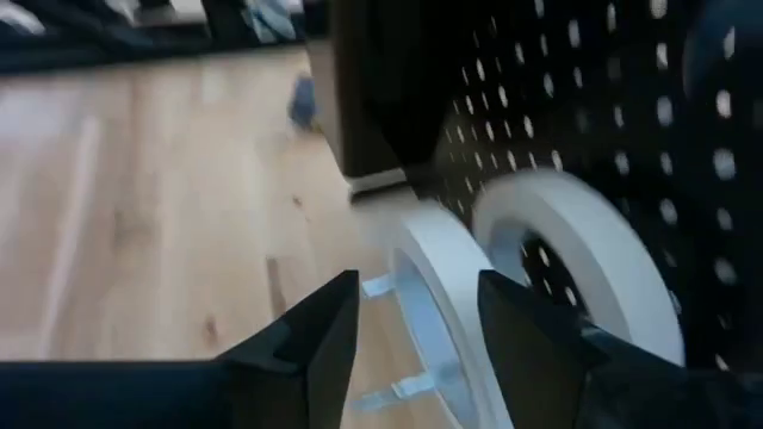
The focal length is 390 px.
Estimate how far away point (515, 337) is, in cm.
8.1
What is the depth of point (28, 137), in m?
0.421
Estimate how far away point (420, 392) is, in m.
0.296
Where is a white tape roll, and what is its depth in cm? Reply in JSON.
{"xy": [541, 201], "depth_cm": 14.9}
